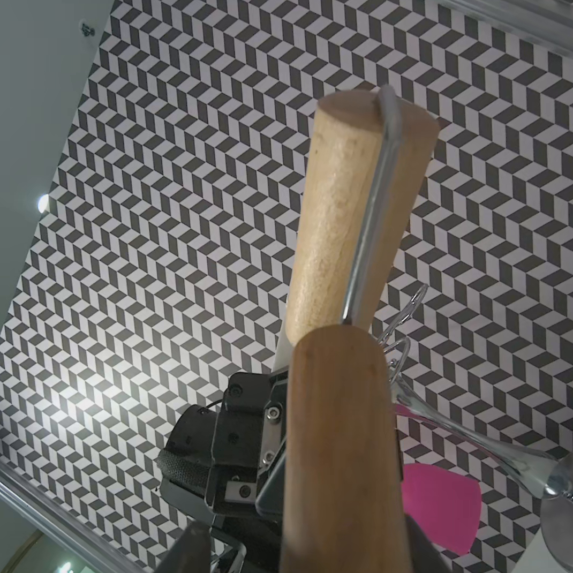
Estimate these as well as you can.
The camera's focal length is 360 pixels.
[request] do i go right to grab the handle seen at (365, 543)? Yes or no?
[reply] yes
